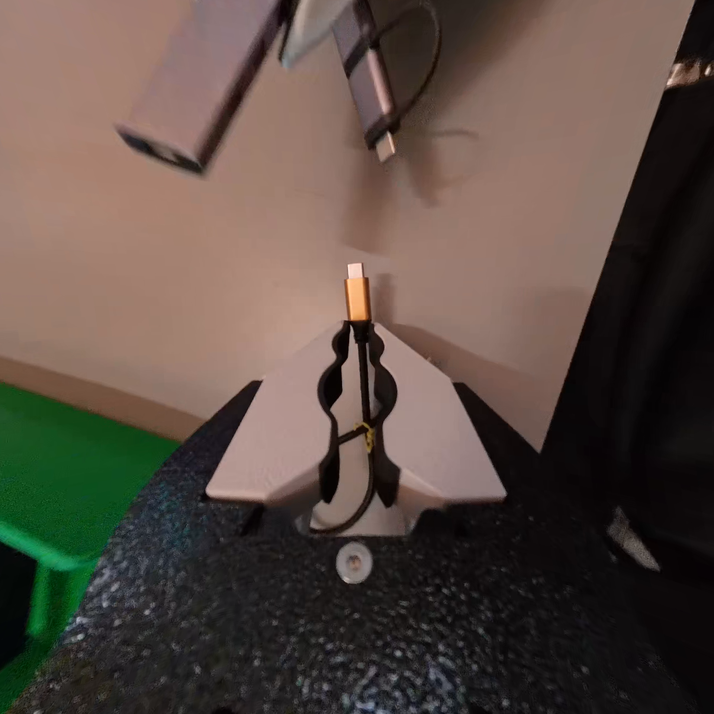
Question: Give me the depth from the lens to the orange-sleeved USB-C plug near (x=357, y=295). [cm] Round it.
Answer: 15 cm

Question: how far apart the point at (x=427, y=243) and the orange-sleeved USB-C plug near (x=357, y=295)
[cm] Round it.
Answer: 6 cm

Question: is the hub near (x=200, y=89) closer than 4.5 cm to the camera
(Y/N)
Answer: N

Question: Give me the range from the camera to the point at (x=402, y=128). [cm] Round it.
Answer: 17 cm

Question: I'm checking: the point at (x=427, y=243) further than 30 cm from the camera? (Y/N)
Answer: N

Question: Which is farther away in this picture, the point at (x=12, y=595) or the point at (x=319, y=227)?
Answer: the point at (x=12, y=595)

